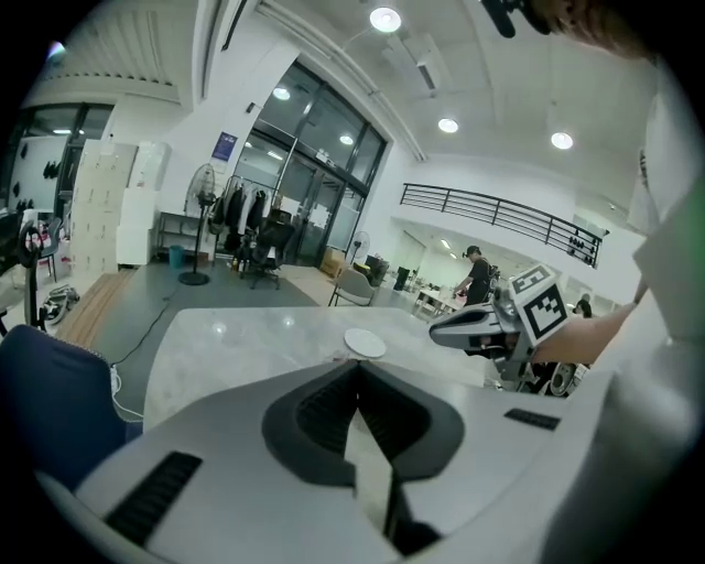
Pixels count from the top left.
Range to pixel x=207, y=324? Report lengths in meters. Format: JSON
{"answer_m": 0.355}
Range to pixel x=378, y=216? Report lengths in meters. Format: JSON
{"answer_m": 4.805}
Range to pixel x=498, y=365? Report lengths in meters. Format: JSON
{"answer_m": 0.185}
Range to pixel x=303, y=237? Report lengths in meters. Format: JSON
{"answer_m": 3.787}
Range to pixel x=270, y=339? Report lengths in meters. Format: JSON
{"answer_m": 0.416}
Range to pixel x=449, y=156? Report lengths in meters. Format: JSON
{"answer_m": 4.132}
